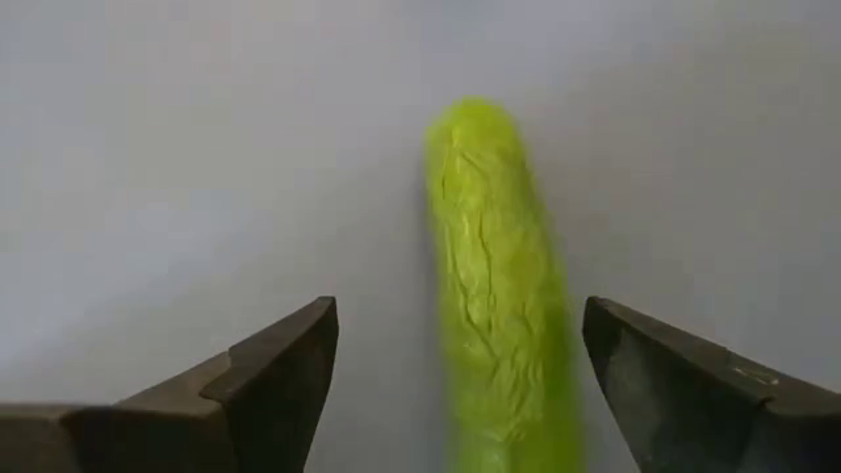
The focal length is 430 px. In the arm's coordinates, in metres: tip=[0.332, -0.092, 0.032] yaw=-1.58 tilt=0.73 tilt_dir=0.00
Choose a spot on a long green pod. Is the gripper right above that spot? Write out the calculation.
Long green pod: at (500, 289)
Where the gripper would land: (460, 322)
Gap right in the picture ~ 0.010 m
Gap up in the picture ~ 0.008 m
Picture right, in the arm's axes = (cos(yaw), sin(yaw)) = (cos(-1.58), sin(-1.58)) = (-0.009, -1.000)
Picture up, in the arm's axes = (-sin(yaw), cos(yaw)) = (1.000, -0.009)
Move = gap right * picture right + gap up * picture up = 0.010 * (-0.009, -1.000) + 0.008 * (1.000, -0.009) = (0.008, -0.010) m
New position = tip + move = (0.332, -0.092) + (0.008, -0.010) = (0.340, -0.102) m
Distance to move = sqrt(0.008**2 + (-0.010)**2) = 0.013 m
Lined up (within 0.02 m)? 0.013 < 0.02, so yes
